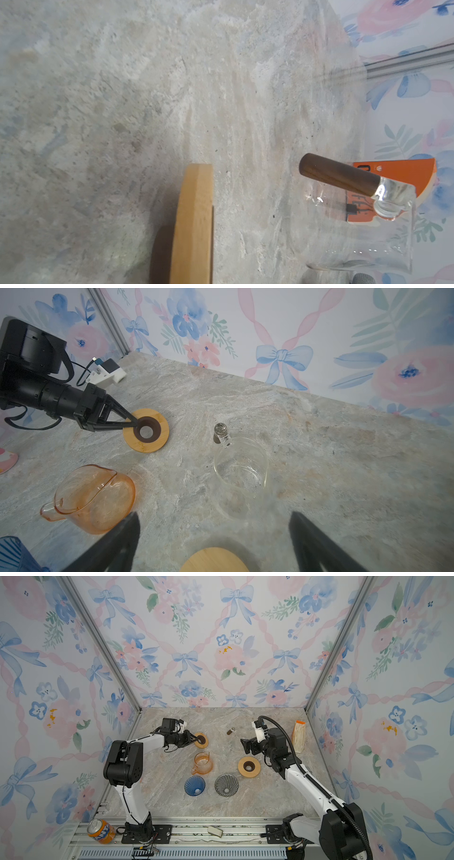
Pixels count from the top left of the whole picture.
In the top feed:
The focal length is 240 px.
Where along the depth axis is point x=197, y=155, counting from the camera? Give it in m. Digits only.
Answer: 0.169
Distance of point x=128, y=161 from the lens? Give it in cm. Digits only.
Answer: 12.3
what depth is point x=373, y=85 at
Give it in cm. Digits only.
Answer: 75.8
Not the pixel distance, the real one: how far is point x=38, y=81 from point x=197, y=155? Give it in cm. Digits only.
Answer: 10.2
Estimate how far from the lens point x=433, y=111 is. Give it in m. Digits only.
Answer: 0.682
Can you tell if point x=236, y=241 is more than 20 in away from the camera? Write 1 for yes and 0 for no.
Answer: 0
